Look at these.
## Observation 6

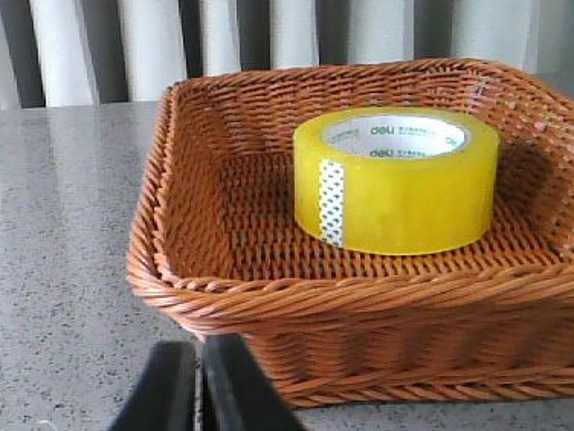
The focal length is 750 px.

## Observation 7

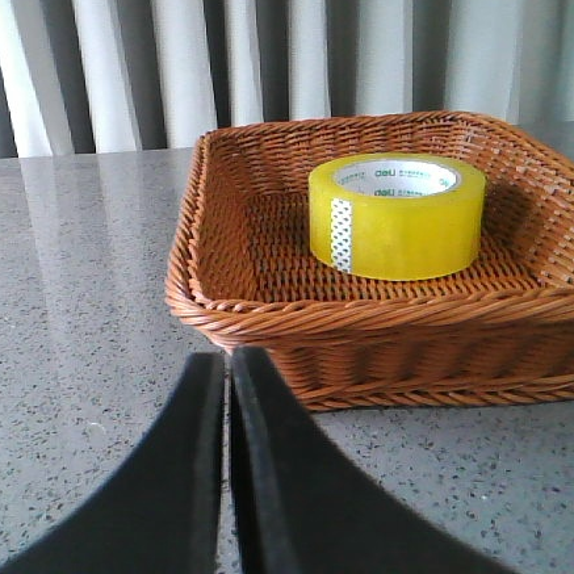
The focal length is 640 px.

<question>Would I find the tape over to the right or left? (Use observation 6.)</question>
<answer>right</answer>
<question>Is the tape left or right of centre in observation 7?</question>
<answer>right</answer>
